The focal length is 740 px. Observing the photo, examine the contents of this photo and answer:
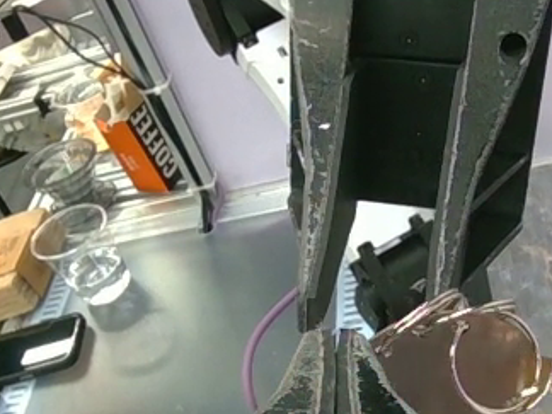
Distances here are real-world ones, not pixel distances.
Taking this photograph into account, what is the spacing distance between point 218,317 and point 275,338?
8.0cm

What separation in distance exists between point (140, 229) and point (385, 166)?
0.754 meters

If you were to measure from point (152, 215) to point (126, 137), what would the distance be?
105 mm

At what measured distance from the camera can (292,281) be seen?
0.800 meters

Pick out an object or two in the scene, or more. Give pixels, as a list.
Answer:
- rings (493,356)

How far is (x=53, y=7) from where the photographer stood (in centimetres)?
78.8

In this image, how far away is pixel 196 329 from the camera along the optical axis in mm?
792

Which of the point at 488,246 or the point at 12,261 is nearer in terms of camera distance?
the point at 488,246

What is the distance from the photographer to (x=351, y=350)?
0.131 meters

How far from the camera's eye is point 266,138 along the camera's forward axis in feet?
2.995

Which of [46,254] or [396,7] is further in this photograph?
[46,254]

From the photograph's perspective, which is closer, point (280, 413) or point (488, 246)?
point (280, 413)

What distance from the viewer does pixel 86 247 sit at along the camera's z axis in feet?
2.830

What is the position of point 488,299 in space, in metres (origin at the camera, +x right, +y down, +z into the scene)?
(0.205, 0.089, 0.689)

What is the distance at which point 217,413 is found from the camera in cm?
69.3

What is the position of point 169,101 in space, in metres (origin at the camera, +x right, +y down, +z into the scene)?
(-0.120, -0.120, 0.873)

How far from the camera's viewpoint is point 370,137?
23.7 cm

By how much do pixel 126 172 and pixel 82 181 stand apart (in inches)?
2.29
